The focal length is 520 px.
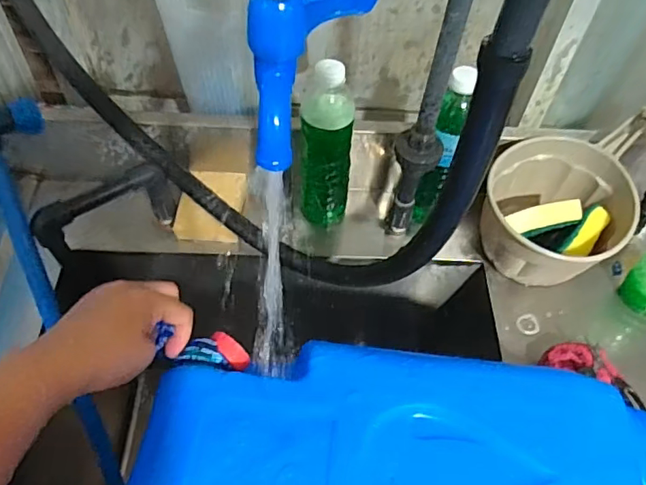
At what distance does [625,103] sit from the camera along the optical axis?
2.380 feet

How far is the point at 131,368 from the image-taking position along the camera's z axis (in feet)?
1.24

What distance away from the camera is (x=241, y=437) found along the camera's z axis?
35.3 cm

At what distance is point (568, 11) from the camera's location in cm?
63.3

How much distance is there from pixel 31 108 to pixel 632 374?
0.73 m

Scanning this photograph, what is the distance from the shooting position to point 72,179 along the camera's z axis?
736 mm

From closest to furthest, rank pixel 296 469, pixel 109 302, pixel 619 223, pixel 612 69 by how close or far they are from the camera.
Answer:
pixel 296 469, pixel 109 302, pixel 619 223, pixel 612 69

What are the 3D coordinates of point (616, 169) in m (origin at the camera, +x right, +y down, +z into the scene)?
(0.358, -0.087, 0.638)

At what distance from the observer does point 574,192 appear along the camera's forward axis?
0.67m

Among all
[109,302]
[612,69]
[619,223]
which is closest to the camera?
[109,302]

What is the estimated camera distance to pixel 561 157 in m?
0.66

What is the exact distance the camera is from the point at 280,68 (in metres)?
0.29

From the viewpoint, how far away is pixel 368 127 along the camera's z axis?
66.4 centimetres

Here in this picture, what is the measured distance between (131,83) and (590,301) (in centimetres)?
69.9

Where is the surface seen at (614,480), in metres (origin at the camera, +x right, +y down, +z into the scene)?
(0.205, 0.167, 0.347)

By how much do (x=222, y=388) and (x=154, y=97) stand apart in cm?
55.4

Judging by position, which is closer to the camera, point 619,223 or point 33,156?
point 619,223

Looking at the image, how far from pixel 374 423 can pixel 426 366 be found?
6.8cm

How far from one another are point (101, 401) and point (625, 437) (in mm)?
609

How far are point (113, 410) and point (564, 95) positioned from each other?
2.448ft

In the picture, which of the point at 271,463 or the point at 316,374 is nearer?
the point at 271,463

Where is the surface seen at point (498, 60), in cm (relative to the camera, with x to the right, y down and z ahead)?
(9.0, -9.2, 27.6)
